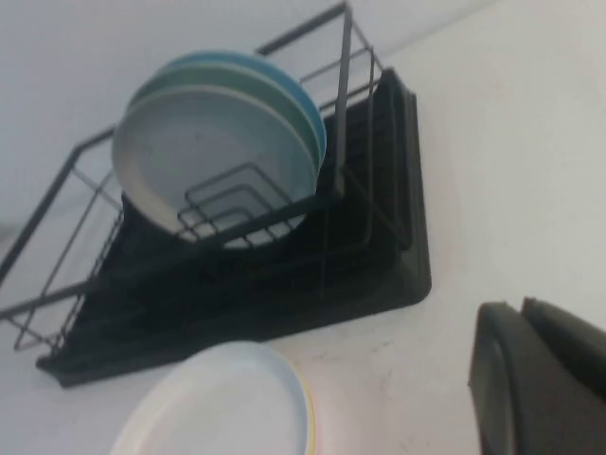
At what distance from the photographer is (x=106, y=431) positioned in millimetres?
552

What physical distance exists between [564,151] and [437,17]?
304mm

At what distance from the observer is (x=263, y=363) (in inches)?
18.33

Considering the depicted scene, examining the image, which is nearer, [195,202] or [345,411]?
[345,411]

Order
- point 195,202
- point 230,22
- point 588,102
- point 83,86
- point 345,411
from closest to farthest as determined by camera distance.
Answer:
point 345,411
point 588,102
point 195,202
point 230,22
point 83,86

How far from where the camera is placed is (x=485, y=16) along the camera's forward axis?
651mm

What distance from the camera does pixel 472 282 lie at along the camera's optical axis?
420mm

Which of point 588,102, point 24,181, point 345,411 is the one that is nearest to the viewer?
point 345,411

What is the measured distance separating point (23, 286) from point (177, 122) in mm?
540

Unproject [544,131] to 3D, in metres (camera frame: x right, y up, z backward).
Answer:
(0.207, 0.085, -0.480)

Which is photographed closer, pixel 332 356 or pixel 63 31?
pixel 332 356

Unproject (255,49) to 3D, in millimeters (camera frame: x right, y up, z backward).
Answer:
(-50, 229, -712)

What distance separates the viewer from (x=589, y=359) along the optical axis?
0.09 meters

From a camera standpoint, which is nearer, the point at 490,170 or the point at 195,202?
the point at 490,170

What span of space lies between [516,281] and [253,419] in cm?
22.1

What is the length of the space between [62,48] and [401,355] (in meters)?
0.61

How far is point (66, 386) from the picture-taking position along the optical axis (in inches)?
25.09

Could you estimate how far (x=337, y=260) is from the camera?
45.0 cm

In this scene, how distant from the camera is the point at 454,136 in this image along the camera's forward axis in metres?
0.54

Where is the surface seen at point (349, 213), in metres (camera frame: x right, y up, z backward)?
(0.046, 0.017, -0.478)

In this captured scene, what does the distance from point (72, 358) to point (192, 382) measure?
188mm

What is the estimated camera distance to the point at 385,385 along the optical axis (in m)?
0.40

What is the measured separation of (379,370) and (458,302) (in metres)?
0.07
